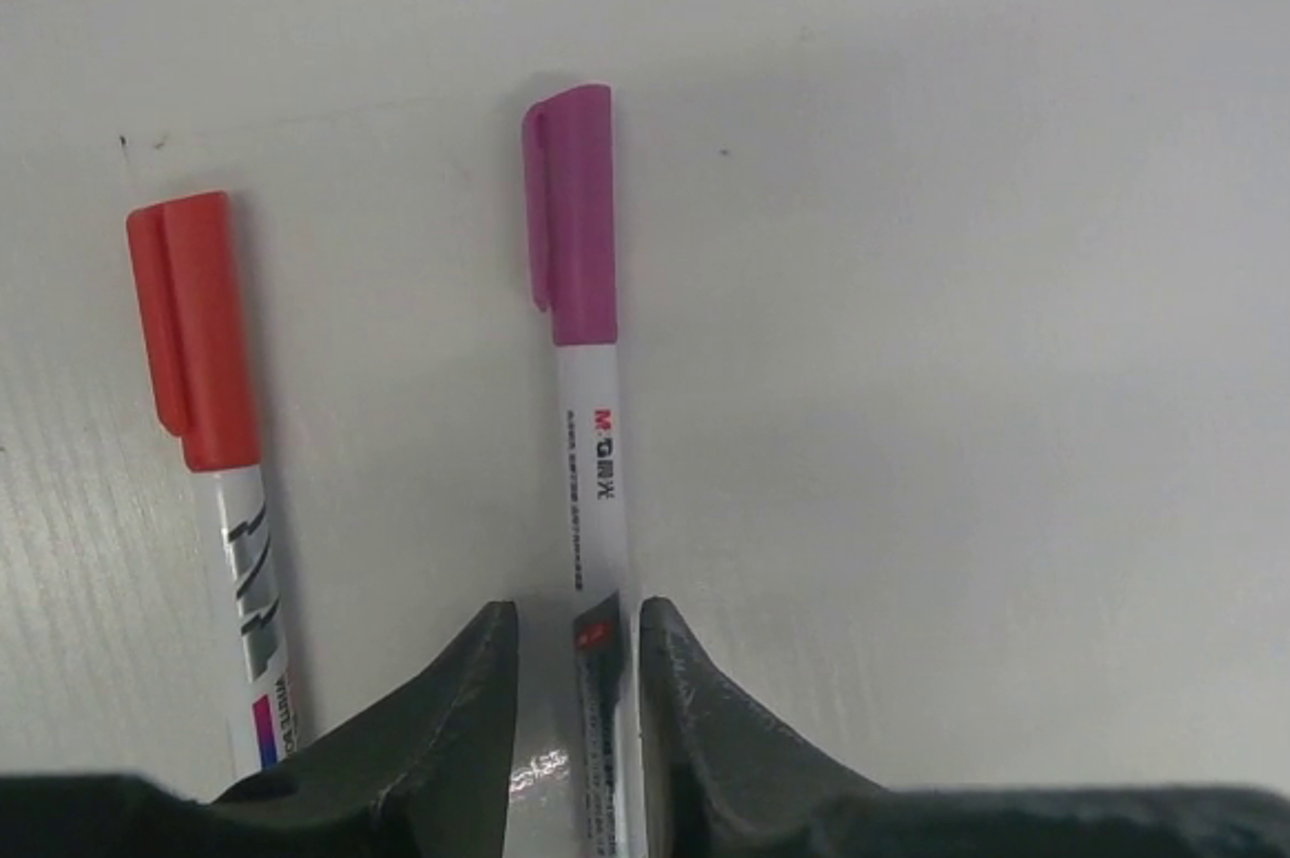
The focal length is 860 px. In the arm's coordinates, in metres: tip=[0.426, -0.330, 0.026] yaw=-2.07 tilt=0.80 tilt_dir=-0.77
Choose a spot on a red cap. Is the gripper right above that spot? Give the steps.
Red cap: pixel (180, 242)
Going straight down, the gripper lands at: (578, 616)
Gap right in the image ≈ -0.061 m
Gap up in the image ≈ 0.059 m
Image right, in the arm's axes = (cos(yaw), sin(yaw)) = (cos(-2.07), sin(-2.07)) = (-0.479, -0.878)
Image up, in the arm's axes = (-sin(yaw), cos(yaw)) = (0.878, -0.479)
Move = gap right × image right + gap up × image up = -0.061 × (-0.479, -0.878) + 0.059 × (0.878, -0.479) = (0.081, 0.025) m
New position = tip + move = (0.426, -0.330) + (0.081, 0.025) = (0.507, -0.305) m
Distance to move = √(0.081² + 0.025²) = 0.085 m
Lined up (within 0.02 m)? 0.085 ≥ 0.02, so no
